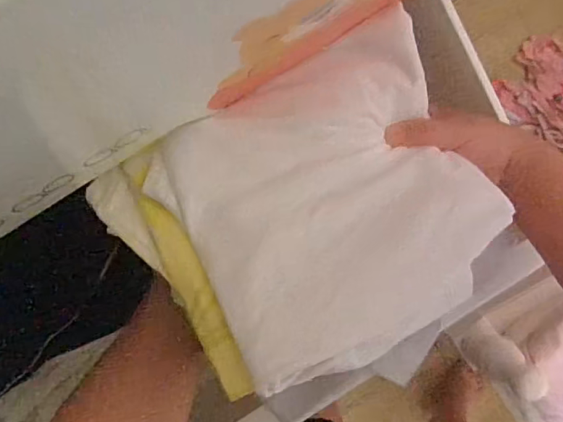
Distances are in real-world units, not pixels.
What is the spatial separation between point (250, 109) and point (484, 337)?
0.599 m

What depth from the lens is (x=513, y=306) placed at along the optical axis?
0.730m

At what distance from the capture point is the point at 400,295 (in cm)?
29.5

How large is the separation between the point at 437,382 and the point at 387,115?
0.892 meters

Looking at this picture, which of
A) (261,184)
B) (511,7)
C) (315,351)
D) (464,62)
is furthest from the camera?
(511,7)

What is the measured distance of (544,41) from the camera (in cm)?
105.8

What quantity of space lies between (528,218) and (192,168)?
24.9 centimetres

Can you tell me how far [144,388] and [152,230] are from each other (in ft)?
0.407

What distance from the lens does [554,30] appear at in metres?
1.051

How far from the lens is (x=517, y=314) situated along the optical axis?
0.729 m

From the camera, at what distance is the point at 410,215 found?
30.2cm

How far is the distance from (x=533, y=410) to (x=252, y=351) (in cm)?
67.4

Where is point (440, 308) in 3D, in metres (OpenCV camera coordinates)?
(0.105, 0.064, 0.313)

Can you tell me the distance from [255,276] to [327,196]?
0.069 metres

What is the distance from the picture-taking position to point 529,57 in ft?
3.497

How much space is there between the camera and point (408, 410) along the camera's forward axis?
1.096 metres

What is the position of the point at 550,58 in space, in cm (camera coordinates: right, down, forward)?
(61.3, -34.9, 106.1)

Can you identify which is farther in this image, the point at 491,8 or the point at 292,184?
the point at 491,8

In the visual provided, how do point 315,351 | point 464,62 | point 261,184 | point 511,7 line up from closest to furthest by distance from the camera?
point 315,351 < point 261,184 < point 464,62 < point 511,7

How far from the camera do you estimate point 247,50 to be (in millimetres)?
253

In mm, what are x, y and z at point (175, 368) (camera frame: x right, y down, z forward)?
(-81, 121, 383)

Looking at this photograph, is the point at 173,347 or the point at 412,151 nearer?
the point at 412,151
